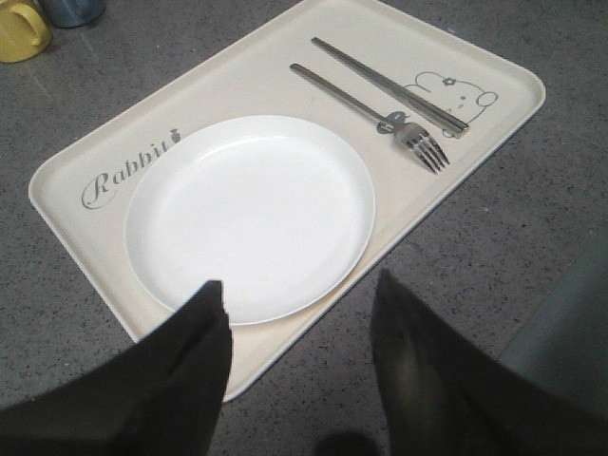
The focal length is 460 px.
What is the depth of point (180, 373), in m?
0.080
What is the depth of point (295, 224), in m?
0.349
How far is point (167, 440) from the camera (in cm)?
7.5
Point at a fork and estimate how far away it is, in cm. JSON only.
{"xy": [412, 137], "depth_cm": 37.0}
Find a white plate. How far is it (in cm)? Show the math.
Pixel: (258, 204)
Endpoints: (127, 244), (373, 195)
Apparent span = √((373 − 127)² + (244 − 195)²) = 251 px
True span ≈ 18.3 cm
Distance from the camera = focal length × true span / apparent span = 460 × 18.3 / 251 = 33.5 cm
